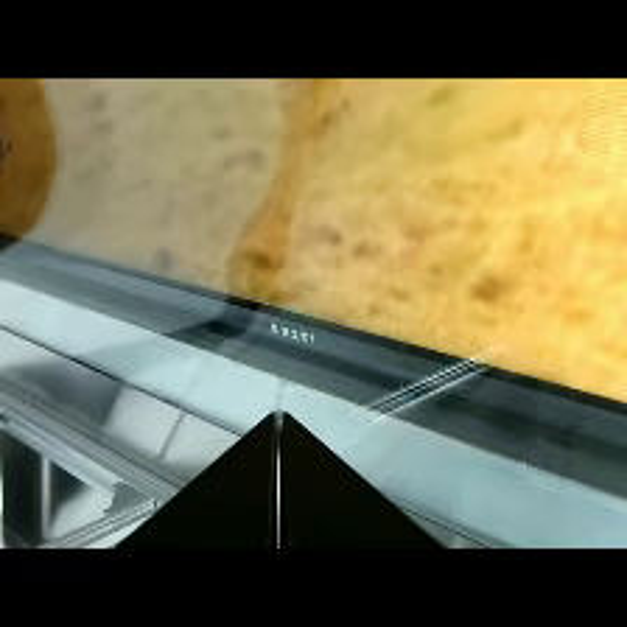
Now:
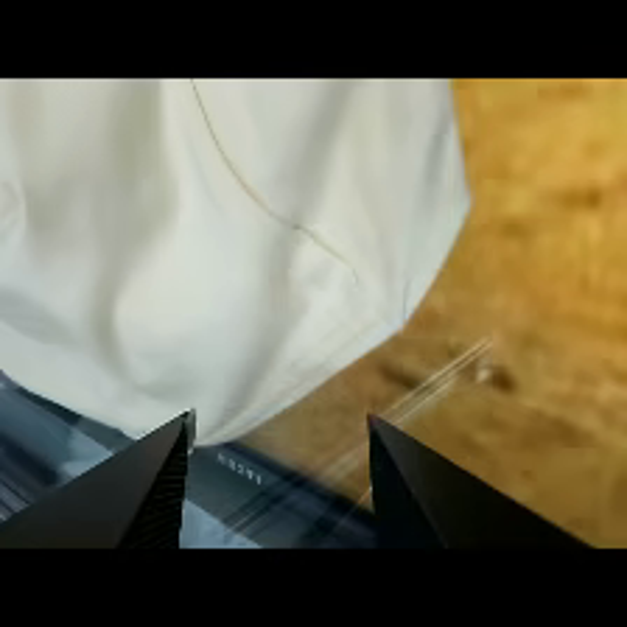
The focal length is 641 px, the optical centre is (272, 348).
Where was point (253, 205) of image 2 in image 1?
out of view
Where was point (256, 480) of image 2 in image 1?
[309, 339]
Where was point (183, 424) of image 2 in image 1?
on the gripper
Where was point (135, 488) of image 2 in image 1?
on the gripper
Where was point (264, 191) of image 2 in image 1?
out of view
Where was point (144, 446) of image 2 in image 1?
on the gripper
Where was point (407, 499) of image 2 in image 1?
on the gripper
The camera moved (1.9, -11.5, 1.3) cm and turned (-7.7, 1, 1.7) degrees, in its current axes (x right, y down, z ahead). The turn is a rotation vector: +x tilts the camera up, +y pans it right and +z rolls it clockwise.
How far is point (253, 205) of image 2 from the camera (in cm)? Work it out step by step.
Same point in image 1: out of view, so can't triangulate
Estimated depth ≈ 19.9 cm
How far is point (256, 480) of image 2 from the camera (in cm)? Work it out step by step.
Same point in image 1: (309, 339)
Lens distortion: small
Without the rotation = (309, 339) rotated by (7.7, -1, -1.7) degrees = (297, 251)
Shift in y = 251 − 480 = -229 px
Pixels from centre = 251 − 348 = -97 px
Depth = (focal length × move down − pixels from centre × move ahead) ÷ shift = (641 × (-11.5) − (-97) × 1.3) ÷ (-229) = (-7371.5 − (-126.1)) ÷ (-229) = -7245.4 ÷ (-229) = 31.6 cm
